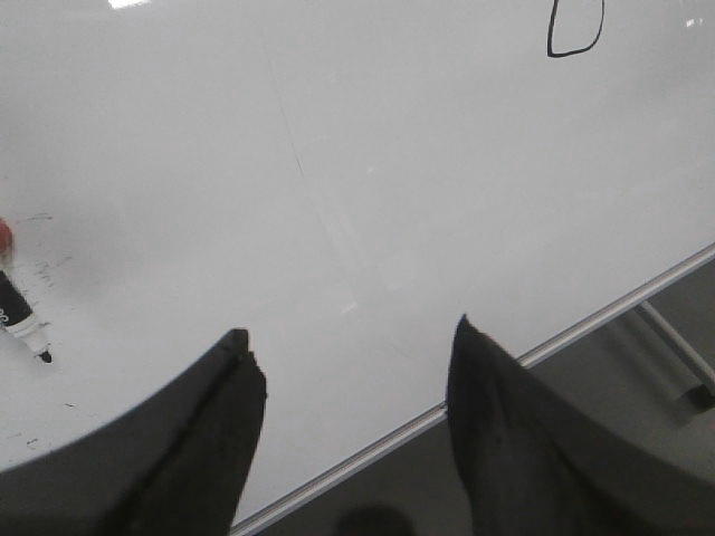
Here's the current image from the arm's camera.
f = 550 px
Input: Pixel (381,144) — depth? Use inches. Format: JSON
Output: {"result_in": 14.2}
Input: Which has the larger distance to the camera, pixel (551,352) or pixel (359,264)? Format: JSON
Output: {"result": "pixel (551,352)"}
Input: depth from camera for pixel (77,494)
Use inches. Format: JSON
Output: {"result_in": 2.4}
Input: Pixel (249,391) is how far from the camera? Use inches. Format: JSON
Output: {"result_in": 4.5}
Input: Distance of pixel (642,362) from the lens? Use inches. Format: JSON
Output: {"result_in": 48.5}
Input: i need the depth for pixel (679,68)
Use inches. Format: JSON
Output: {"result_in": 17.5}
